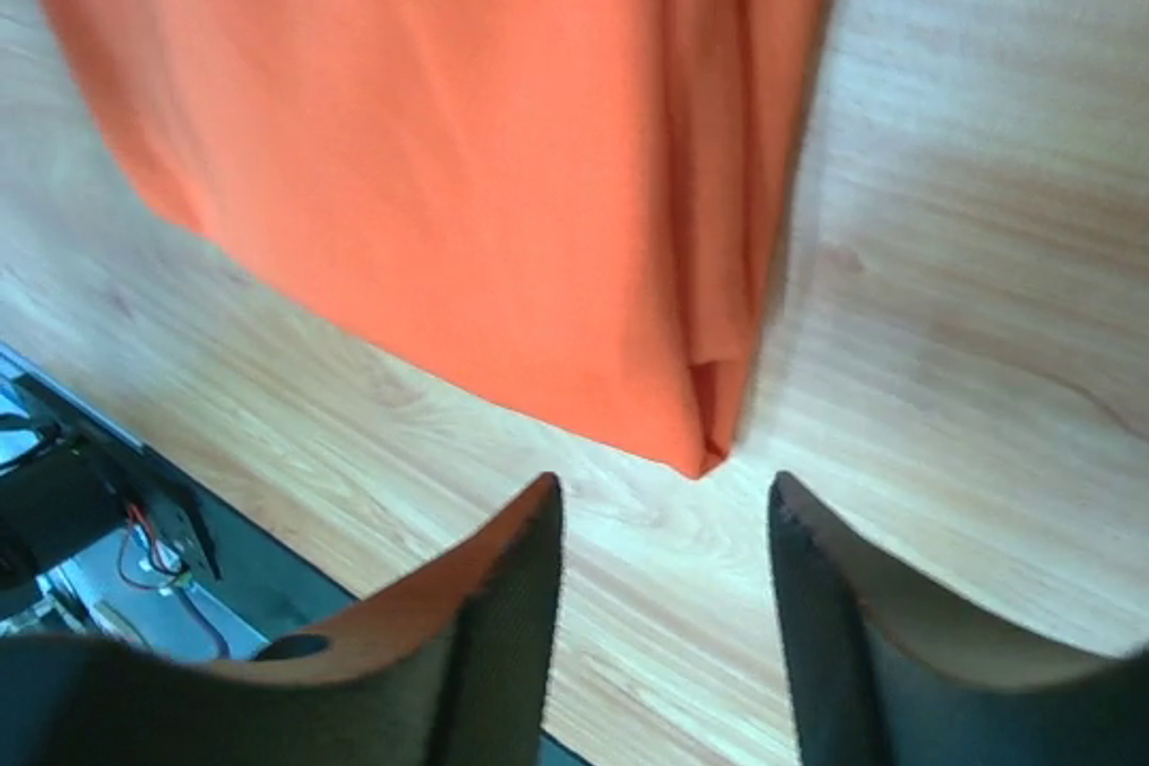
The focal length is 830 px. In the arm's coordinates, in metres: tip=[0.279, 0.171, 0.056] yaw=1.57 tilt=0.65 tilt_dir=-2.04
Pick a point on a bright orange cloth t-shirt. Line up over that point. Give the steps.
Bright orange cloth t-shirt: at (480, 109)
Going straight down, the gripper lands at: (781, 383)
Error right in the image ≈ -0.051 m
Error up in the image ≈ 0.057 m
Image right, in the arm's axes = (cos(yaw), sin(yaw)) = (cos(1.57), sin(1.57)) = (0.001, 1.000)
Image up, in the arm's axes = (-sin(yaw), cos(yaw)) = (-1.000, 0.001)
Move = error right · image right + error up · image up = -0.051 · (0.001, 1.000) + 0.057 · (-1.000, 0.001) = (-0.057, -0.051) m
Goal = tip + move = (0.279, 0.171) + (-0.057, -0.051) = (0.222, 0.120) m
Length of the move = √((-0.057)² + (-0.051)²) = 0.076 m
Lined up before the move (within 0.02 m)? 0.076 ≥ 0.02, so no
